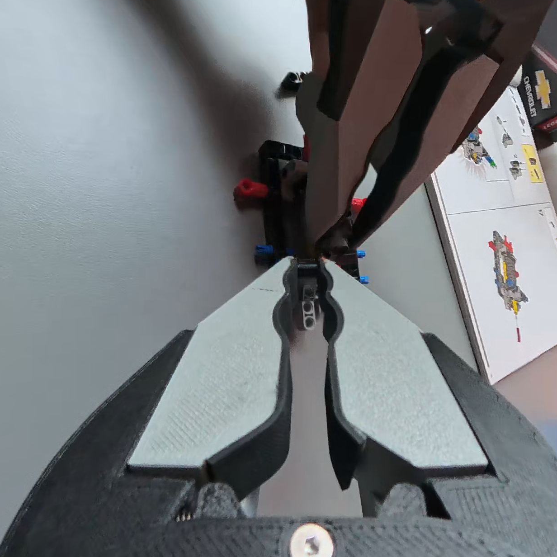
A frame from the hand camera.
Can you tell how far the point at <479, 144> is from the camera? about 311 mm
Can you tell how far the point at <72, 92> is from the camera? about 172 mm
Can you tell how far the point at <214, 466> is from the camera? about 63 mm
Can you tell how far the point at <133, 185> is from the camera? about 174 mm
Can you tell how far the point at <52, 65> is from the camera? about 171 mm
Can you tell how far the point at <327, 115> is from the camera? about 140 mm
